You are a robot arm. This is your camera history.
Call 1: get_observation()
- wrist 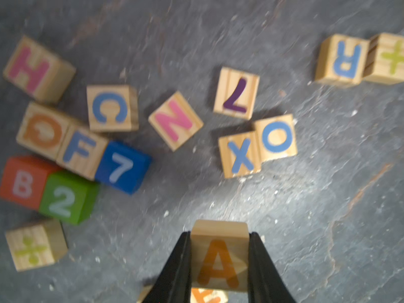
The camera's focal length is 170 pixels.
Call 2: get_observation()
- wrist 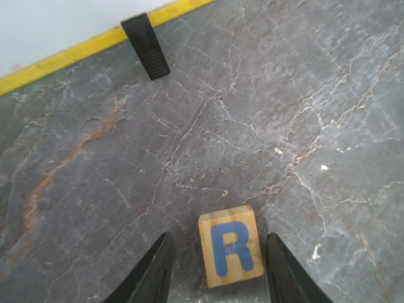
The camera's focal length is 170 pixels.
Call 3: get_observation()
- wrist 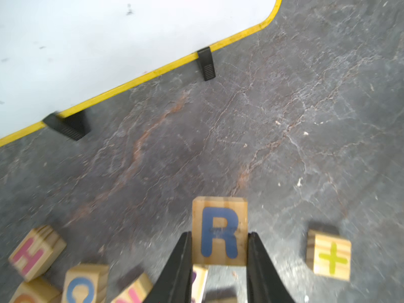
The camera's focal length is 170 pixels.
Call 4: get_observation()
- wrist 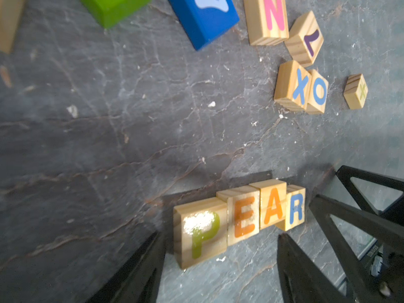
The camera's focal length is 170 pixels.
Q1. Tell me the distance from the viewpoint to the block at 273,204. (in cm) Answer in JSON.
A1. {"answer_cm": 12.5}

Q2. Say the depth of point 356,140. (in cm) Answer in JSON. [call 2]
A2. {"answer_cm": 9.9}

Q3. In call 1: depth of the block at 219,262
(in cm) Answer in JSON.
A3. {"answer_cm": 8.4}

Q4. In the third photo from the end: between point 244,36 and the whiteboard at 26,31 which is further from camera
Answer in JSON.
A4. {"answer": "point 244,36"}

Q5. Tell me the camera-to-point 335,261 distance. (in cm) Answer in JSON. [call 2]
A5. {"answer_cm": 9.4}

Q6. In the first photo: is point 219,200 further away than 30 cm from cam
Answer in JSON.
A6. {"answer": false}

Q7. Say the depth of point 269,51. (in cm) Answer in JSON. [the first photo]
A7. {"answer_cm": 13.2}

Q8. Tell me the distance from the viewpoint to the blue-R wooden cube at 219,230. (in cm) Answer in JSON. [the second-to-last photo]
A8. {"answer_cm": 8.8}

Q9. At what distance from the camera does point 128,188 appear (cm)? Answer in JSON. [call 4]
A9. {"answer_cm": 9.2}

